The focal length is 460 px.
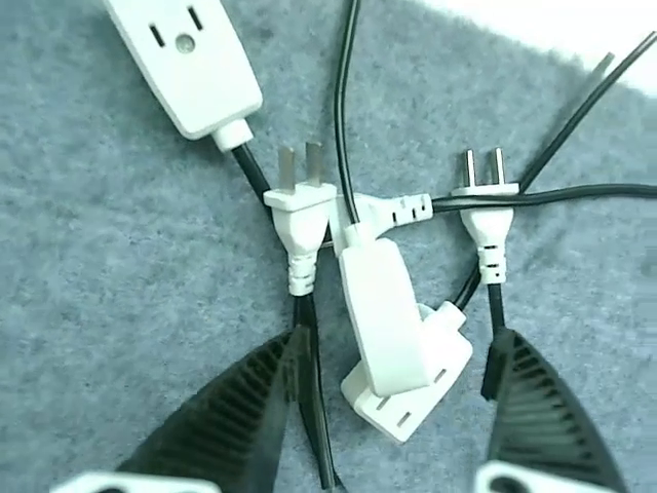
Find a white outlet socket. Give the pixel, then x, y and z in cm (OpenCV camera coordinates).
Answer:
(190, 62), at (-4.5, -5.6, 13.9)

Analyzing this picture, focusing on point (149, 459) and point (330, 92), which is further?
point (330, 92)

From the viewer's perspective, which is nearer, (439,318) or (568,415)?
(568,415)

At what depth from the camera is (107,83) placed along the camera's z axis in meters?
0.15

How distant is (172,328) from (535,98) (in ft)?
0.57

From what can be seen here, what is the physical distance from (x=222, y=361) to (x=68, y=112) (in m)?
0.10

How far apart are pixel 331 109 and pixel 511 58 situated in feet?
0.25

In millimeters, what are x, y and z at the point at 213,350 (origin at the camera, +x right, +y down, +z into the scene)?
(-51, 41, 184)

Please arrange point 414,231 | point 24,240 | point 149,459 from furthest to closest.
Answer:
point 414,231 → point 24,240 → point 149,459

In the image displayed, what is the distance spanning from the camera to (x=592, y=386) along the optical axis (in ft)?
0.78

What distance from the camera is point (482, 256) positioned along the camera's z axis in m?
0.19

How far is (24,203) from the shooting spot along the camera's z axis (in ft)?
0.51

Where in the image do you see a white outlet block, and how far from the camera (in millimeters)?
(395, 340), 153 millimeters

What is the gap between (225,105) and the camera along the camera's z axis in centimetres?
14.5

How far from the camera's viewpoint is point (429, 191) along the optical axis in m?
0.19

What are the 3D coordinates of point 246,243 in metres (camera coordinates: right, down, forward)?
(-0.036, -0.001, 0.177)

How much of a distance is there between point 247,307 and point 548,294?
0.451 ft

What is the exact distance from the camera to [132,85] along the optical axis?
155 millimetres

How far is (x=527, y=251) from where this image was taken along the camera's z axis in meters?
0.21
